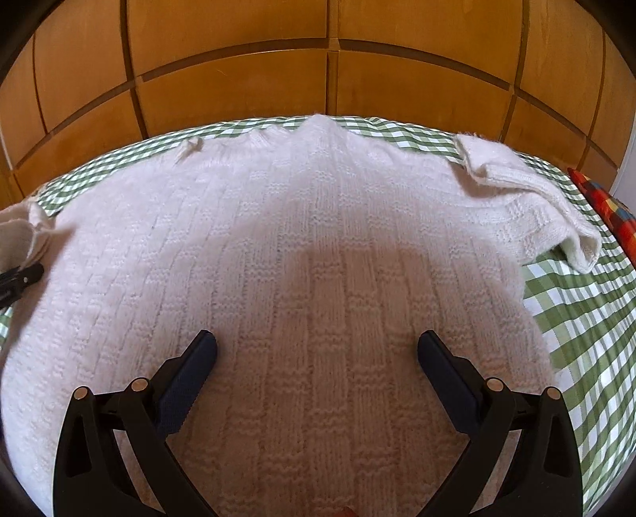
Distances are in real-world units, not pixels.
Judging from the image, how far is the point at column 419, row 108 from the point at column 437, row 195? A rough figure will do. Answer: About 33 cm, straight-line.
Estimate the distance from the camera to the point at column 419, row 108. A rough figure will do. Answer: 37 cm from the camera.
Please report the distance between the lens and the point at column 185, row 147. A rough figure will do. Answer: It's 22 cm away.
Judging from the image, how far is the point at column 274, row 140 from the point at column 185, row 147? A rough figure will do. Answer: Around 11 cm.
